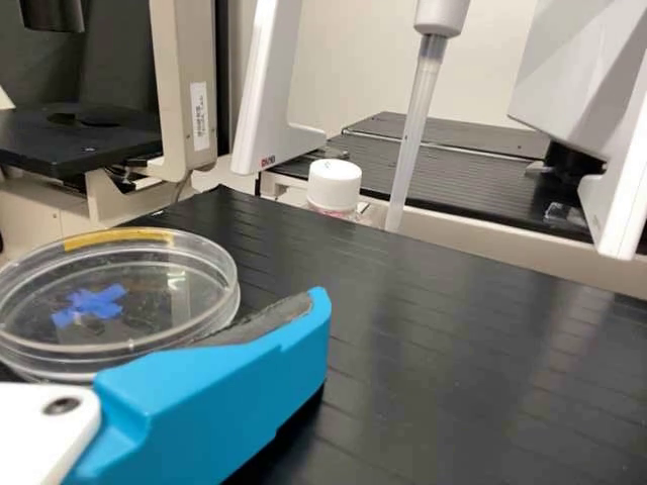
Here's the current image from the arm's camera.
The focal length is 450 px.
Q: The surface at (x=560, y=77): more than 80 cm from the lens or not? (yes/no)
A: No
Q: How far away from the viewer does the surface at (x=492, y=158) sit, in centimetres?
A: 55.8 cm
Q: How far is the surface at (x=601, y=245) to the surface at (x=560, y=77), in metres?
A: 0.222 m
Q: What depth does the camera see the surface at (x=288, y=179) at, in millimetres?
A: 418 mm
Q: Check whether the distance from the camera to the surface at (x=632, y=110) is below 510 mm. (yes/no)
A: Yes
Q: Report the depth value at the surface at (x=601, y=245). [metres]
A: 0.282 m
